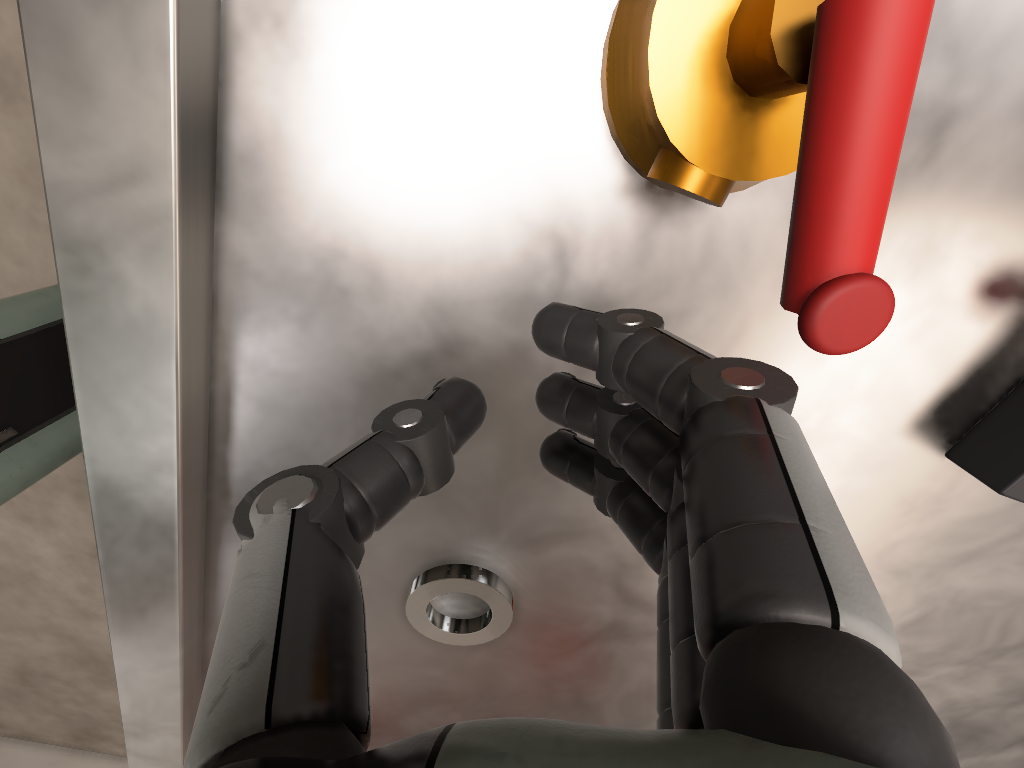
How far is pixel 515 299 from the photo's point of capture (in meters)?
0.180

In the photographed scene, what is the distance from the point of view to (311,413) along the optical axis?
209 mm

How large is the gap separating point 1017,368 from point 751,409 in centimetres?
23.0

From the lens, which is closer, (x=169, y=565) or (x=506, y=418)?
(x=506, y=418)

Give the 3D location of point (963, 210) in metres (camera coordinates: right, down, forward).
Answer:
(0.173, -0.066, 0.161)

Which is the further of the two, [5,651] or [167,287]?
[5,651]

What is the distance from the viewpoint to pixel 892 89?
79 millimetres

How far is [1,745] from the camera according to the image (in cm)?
215.4

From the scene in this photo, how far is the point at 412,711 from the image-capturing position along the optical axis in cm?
34.3

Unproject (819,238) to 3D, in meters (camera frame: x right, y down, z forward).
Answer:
(0.070, -0.033, 0.095)

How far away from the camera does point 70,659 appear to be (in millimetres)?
1837

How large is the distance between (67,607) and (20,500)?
22.75 inches

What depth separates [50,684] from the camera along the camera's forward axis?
1.936m

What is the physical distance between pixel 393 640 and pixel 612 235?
30.0cm

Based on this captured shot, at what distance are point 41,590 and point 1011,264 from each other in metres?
2.619

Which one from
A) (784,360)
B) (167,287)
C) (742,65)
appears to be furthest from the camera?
(784,360)

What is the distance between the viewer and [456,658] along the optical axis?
30.6 centimetres

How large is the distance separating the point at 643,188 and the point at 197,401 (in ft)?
0.712

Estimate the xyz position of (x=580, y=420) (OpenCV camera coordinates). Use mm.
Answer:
(19, 10, 119)

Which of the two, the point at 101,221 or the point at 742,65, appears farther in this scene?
the point at 101,221

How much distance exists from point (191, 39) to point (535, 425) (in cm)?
18.7

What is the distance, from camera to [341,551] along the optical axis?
0.081 meters

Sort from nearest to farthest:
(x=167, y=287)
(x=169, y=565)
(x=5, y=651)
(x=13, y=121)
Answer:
(x=167, y=287), (x=169, y=565), (x=13, y=121), (x=5, y=651)
